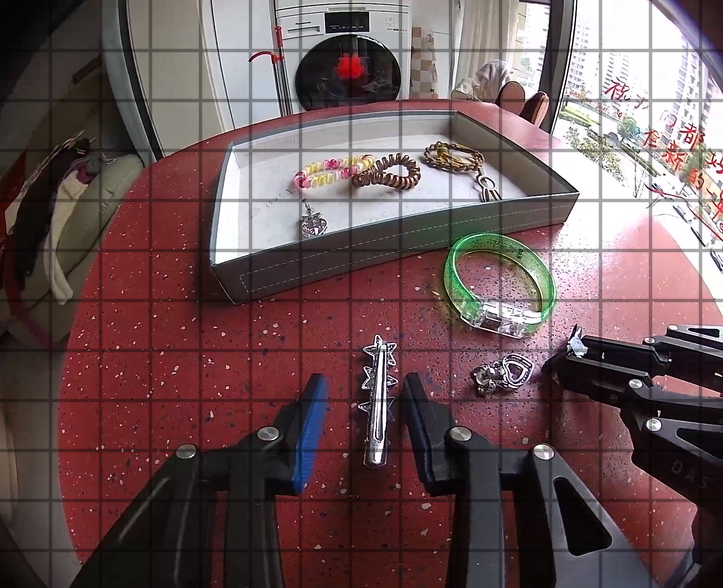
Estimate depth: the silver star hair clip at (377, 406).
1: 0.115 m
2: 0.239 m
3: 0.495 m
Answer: 1
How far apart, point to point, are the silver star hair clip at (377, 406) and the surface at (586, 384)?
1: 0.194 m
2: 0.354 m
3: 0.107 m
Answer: 3
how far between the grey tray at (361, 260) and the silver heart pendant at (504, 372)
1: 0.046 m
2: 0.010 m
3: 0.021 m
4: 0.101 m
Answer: 4
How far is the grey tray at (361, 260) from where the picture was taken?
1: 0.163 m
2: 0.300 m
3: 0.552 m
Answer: 1
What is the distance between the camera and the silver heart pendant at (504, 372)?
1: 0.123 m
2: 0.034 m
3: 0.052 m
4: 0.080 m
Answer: 1
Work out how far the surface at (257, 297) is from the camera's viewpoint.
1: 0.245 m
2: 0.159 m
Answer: 2
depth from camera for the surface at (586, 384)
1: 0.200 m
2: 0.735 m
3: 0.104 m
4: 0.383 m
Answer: 3
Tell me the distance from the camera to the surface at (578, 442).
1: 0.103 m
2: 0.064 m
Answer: 1
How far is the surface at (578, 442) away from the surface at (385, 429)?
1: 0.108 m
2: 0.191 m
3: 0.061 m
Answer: 1
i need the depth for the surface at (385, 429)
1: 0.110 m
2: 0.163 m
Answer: 1
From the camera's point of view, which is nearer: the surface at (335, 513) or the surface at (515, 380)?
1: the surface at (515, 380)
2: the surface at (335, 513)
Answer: 2
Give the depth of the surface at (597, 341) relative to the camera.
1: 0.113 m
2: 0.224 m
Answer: 1
